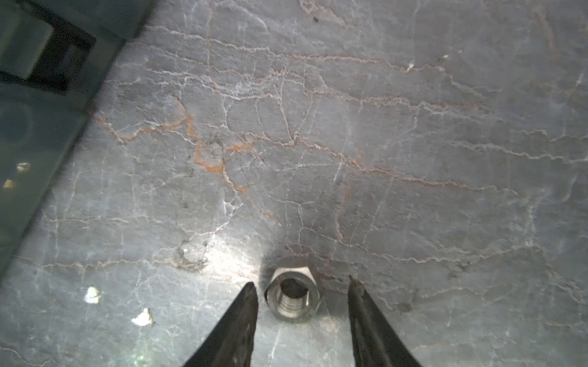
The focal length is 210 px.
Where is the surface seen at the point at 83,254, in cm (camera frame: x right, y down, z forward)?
(-11.5, 3.9, 10.9)

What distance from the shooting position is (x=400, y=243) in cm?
10.0

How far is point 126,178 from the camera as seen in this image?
106 mm

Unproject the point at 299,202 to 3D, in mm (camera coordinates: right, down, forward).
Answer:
(-1, 12, 101)

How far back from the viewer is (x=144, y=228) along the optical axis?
10.7cm

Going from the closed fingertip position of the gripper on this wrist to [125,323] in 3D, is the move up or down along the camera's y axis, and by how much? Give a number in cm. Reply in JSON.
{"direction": "down", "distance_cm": 2.3}

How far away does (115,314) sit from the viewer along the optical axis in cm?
11.0

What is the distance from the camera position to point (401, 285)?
0.10 metres

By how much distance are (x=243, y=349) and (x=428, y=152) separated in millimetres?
110

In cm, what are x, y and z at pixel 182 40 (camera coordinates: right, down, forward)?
(-5.8, -6.2, 10.1)

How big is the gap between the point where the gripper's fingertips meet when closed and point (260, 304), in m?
0.03

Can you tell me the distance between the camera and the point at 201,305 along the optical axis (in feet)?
0.35

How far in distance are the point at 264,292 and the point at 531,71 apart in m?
0.16

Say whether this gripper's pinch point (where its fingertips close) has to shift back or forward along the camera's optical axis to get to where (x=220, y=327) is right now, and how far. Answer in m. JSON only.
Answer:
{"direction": "back", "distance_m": 0.028}

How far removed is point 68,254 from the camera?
0.11 m

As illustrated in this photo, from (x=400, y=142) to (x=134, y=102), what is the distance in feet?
0.43

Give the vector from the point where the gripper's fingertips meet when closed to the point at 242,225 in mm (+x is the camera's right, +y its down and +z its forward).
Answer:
(-28, -27, 9)

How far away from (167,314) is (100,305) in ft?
0.12

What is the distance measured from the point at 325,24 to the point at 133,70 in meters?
0.10

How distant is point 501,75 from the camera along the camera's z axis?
0.307 ft

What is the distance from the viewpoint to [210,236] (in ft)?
0.34
